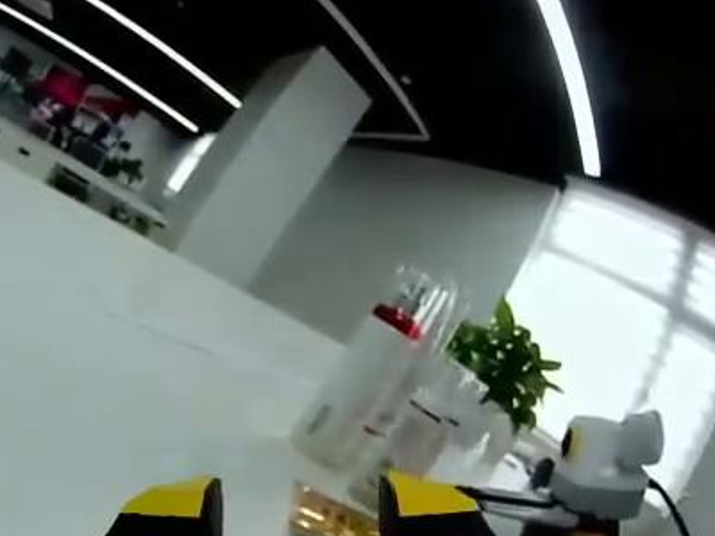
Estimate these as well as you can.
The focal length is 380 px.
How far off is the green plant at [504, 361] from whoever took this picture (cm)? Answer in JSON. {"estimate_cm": 88}
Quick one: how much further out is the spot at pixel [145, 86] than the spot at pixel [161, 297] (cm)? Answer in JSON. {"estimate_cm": 377}
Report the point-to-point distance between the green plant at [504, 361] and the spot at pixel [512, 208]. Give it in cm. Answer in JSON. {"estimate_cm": 219}
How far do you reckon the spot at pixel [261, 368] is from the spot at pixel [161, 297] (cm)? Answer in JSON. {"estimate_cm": 16}
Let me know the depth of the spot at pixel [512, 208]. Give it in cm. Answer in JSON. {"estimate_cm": 278}
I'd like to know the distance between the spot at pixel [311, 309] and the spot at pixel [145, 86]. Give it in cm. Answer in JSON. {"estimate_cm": 391}
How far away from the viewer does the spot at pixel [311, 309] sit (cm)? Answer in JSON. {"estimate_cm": 337}
